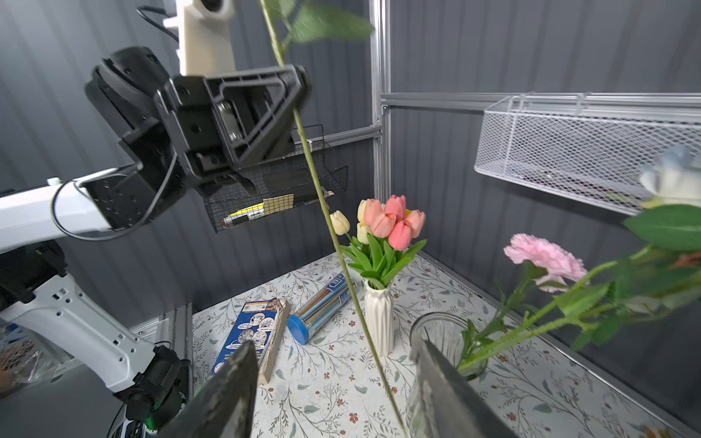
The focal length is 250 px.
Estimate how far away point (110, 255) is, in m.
0.62
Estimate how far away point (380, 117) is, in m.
0.81
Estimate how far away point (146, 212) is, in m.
0.25
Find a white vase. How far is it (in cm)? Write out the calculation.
Position in the image: (378, 298)
Edge pixels: (365, 318), (392, 317)
Size in the image = √((392 - 365)² + (318 - 317)²) = 27 px
Real size ≈ 5.6 cm
Distance from the camera = focal length · real size / size in the image = 250 · 5.6 / 27 = 51.9 cm
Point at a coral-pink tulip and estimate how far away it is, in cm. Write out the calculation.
Position in the image: (400, 236)
Edge pixels: (395, 249), (407, 221)
Size in the image = √((407 - 395)² + (249 - 221)²) = 30 px
Real size ≈ 4.5 cm
Distance from the camera = focal length · real size / size in the image = 250 · 4.5 / 30 = 37.5 cm
